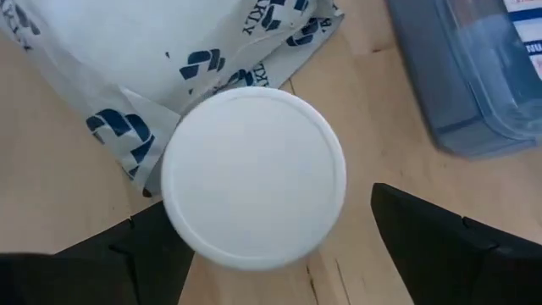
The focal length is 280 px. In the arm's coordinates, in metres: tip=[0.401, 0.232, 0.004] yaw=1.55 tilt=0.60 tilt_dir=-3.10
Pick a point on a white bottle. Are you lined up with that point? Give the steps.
White bottle: at (253, 177)
Where the gripper would land if lowered straight down: (298, 200)
Error right in the picture ≈ -0.012 m
Error up in the picture ≈ 0.001 m
Picture right, in the arm's axes = (cos(yaw), sin(yaw)) = (cos(1.55), sin(1.55)) = (0.021, 1.000)
Picture up, in the arm's axes = (-sin(yaw), cos(yaw)) = (-1.000, 0.021)
Move = error right · picture right + error up · picture up = -0.012 · (0.021, 1.000) + 0.001 · (-1.000, 0.021) = (-0.001, -0.012) m
Target = tip + move = (0.401, 0.232) + (-0.001, -0.012) = (0.400, 0.220) m
Length of the move = √((-0.001)² + (-0.012)²) = 0.012 m
Lined up (within 0.02 m)? 0.012 < 0.02, so yes
